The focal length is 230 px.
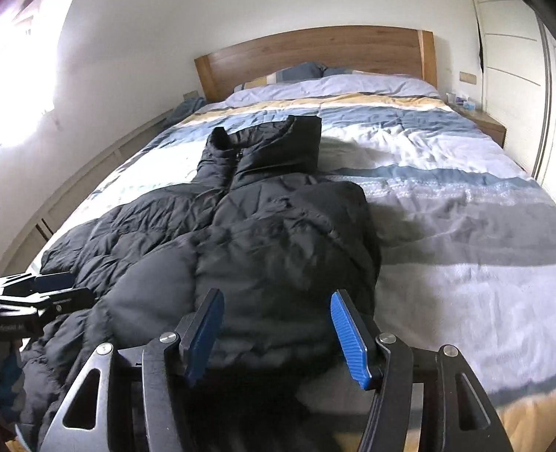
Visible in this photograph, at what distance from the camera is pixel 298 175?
0.358 meters

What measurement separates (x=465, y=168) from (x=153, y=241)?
677 millimetres

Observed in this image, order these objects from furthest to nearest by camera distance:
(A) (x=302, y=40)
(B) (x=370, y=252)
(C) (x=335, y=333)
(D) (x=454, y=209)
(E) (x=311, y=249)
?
(A) (x=302, y=40), (D) (x=454, y=209), (B) (x=370, y=252), (E) (x=311, y=249), (C) (x=335, y=333)

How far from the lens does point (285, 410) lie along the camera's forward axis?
139 millimetres

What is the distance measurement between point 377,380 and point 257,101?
4.826ft

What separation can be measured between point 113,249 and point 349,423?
0.449 m

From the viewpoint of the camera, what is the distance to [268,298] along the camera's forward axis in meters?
0.165

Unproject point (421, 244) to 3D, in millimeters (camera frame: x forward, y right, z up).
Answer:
(264, 196, -24)

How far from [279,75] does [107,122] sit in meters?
1.316

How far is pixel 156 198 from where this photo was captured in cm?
42.6

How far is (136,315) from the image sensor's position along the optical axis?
165 millimetres

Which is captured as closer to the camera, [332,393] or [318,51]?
[332,393]

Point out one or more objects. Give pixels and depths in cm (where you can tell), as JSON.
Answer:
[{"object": "wooden headboard", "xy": [310, 55], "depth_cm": 127.6}, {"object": "striped cover", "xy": [439, 161], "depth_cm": 42.2}, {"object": "small wooden nightstand", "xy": [488, 126]}, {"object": "wide bed", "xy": [457, 213], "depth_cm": 28.7}]

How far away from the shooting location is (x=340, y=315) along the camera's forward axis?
0.322ft

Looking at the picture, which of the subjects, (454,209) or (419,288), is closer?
(419,288)

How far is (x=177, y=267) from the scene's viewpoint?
189 millimetres

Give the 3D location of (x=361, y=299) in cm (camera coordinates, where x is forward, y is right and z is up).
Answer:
(18.1, 7.3, -6.3)

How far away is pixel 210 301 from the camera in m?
0.100
